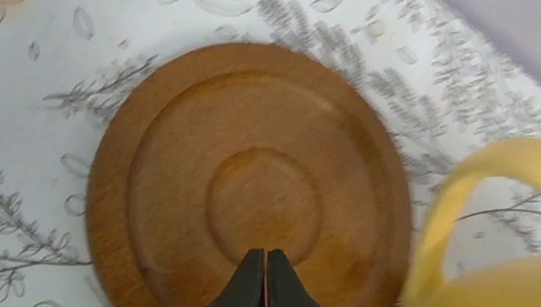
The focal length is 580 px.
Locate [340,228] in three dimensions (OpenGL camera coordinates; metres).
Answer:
(0.024, -0.025, -0.192)

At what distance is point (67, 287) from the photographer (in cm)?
16.3

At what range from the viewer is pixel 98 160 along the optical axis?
16.6 centimetres

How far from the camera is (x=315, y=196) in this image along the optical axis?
0.192 metres

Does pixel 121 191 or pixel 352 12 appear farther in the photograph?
pixel 352 12

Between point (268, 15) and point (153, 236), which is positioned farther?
point (268, 15)

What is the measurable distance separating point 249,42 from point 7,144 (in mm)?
86

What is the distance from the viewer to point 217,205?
17.9 cm

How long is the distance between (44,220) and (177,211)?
0.038m

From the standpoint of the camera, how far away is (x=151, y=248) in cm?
16.7

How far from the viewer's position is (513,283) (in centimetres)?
15.0

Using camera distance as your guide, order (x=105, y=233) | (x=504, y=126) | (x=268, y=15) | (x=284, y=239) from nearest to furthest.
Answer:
(x=105, y=233) < (x=284, y=239) < (x=268, y=15) < (x=504, y=126)

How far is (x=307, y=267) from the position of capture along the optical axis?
185mm

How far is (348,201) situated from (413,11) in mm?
90

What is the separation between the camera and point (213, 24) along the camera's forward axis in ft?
0.654

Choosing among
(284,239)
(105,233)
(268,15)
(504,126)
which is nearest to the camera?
(105,233)

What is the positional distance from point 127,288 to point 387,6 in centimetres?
14.7

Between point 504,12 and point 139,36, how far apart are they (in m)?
0.147

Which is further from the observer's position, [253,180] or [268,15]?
[268,15]

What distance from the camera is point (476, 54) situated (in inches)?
9.62

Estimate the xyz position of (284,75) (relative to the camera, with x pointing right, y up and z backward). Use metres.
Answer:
(0.005, 0.026, -0.195)

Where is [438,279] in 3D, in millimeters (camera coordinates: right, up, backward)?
(52, -39, -175)

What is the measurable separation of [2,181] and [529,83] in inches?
8.43
